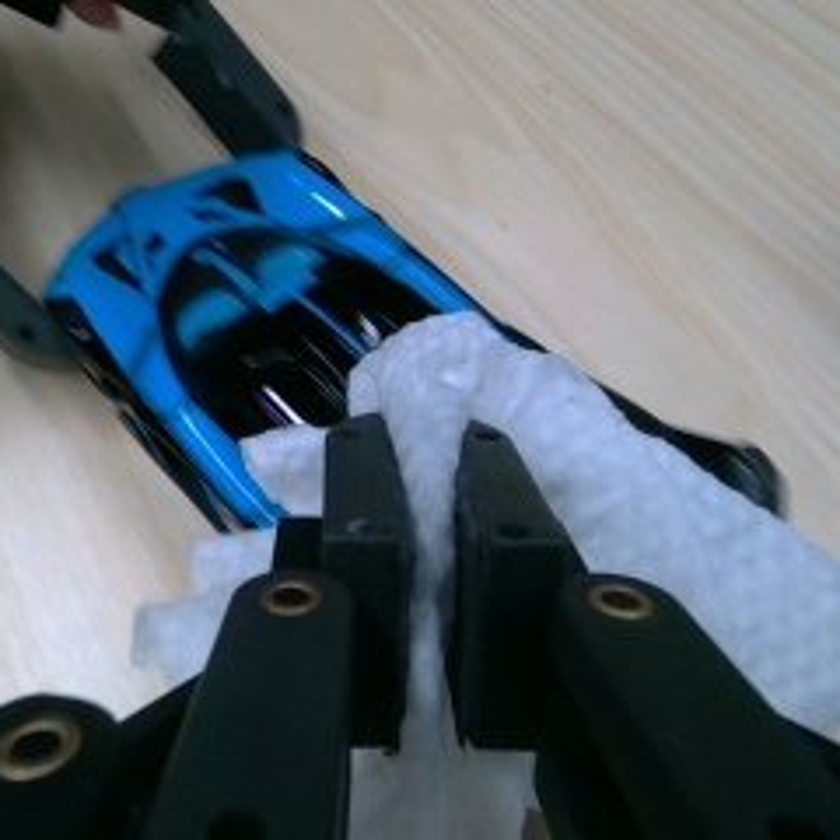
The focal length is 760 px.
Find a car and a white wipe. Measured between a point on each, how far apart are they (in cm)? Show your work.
Car: pixel (239, 278), depth ≈ 15.0 cm
White wipe: pixel (813, 631), depth ≈ 9.5 cm
Difference in the image plane ≈ 9.6 cm
Depth difference = 15.0 − 9.5 = 5.5 cm
Distance = √(difference in the image plane² + depth difference²) = √(9.6² + 5.5²) = 11.1 cm
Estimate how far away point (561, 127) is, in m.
0.205
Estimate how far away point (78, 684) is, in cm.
13.5
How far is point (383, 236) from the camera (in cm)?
15.8
